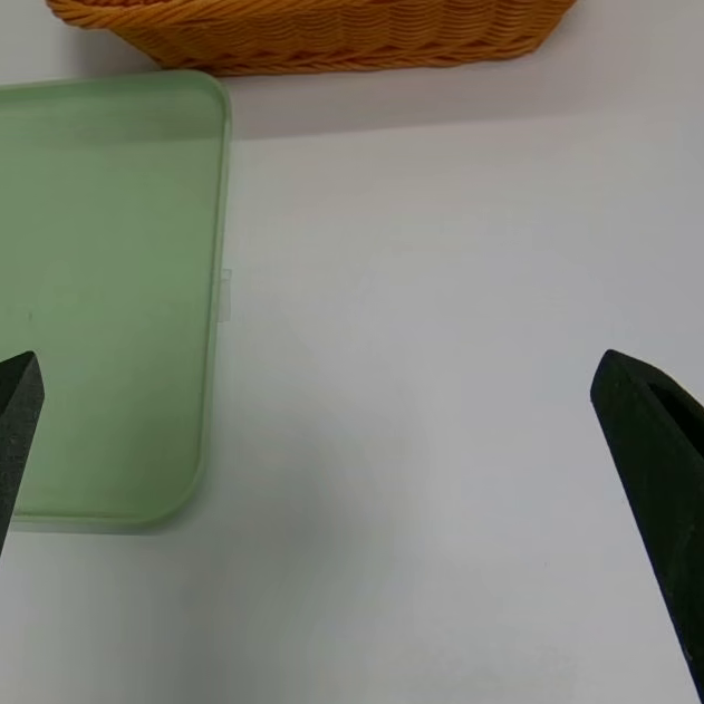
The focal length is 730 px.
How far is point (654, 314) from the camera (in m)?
0.342
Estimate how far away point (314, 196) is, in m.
0.396
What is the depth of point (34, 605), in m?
0.349
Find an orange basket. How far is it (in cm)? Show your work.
Location: (229, 37)
Edge pixels: (122, 37), (546, 37)
Apparent size = 546 − 122 = 424 px
Real size ≈ 22.6 cm
Depth = focal length × real size / apparent size = 730 × 22.6 / 424 = 38.9 cm
